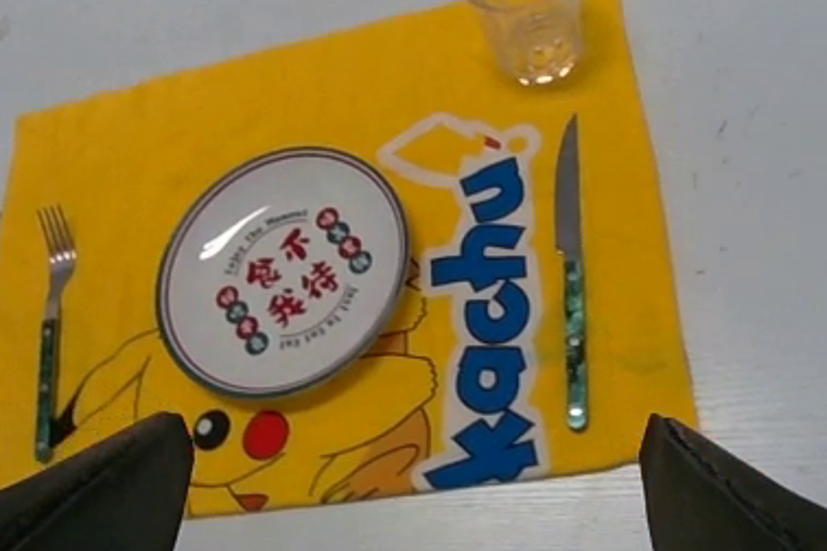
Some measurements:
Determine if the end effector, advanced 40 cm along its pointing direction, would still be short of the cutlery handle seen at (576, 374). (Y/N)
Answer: N
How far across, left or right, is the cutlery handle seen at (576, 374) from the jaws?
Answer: 0.085 m to the right
